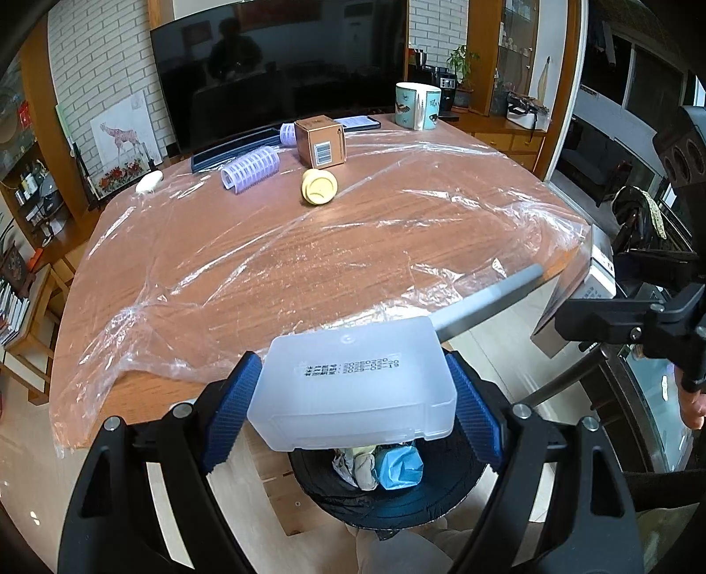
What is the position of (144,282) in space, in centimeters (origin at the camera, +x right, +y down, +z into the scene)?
(-20.6, -0.6, 21.3)

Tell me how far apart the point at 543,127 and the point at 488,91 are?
1.918 feet

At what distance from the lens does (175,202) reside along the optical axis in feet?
0.987

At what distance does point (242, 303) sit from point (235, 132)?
1.270m

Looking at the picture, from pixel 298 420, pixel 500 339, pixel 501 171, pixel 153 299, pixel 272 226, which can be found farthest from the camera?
pixel 500 339

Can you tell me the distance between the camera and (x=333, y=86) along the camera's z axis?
3.592ft

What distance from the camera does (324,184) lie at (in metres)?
0.260

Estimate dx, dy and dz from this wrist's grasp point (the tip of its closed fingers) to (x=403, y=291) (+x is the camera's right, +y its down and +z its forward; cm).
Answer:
(4.0, -3.3, 7.1)

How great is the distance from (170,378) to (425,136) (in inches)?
19.05

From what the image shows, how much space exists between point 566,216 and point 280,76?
129.3 cm

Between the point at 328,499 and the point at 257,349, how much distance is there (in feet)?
0.631

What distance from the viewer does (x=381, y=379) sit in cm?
9.8

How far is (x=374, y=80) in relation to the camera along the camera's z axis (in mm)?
1129

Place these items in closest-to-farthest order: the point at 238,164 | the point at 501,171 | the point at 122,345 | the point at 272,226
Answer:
the point at 122,345
the point at 272,226
the point at 238,164
the point at 501,171

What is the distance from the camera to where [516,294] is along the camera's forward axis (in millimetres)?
188

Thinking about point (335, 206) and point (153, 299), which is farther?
point (335, 206)

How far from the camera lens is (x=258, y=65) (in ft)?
2.851

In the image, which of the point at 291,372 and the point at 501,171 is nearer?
the point at 291,372

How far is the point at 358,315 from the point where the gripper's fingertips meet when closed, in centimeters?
6.2

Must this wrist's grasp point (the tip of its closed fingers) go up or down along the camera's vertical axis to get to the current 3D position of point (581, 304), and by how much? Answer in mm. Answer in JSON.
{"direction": "up", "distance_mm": 28}

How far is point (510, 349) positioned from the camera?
101.2 centimetres

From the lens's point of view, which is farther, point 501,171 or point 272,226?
point 501,171

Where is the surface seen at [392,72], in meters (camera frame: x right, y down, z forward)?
(0.228, -1.170, 1.109)

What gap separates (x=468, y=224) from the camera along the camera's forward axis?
25.1cm

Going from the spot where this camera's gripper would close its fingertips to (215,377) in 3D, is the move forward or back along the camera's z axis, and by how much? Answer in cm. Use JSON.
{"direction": "forward", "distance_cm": 2.6}

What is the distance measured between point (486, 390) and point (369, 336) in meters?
0.056

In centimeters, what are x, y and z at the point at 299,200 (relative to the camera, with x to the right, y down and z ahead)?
(-5.5, -9.5, 27.9)
